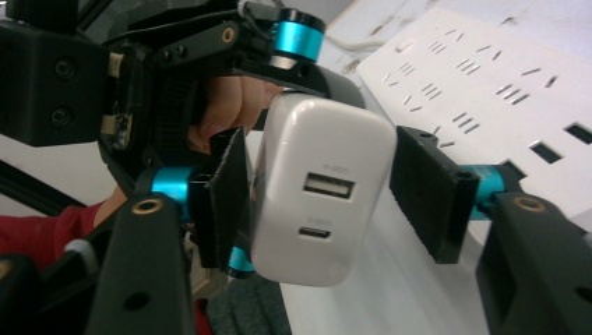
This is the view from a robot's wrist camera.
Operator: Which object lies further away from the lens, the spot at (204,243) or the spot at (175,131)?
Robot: The spot at (175,131)
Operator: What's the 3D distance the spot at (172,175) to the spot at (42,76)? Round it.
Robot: About 8 cm
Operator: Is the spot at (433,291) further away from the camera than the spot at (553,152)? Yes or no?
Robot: Yes
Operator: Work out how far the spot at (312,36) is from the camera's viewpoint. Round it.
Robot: About 10 cm
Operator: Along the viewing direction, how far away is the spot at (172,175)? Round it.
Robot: About 8 cm
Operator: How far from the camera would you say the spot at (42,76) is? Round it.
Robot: About 12 cm
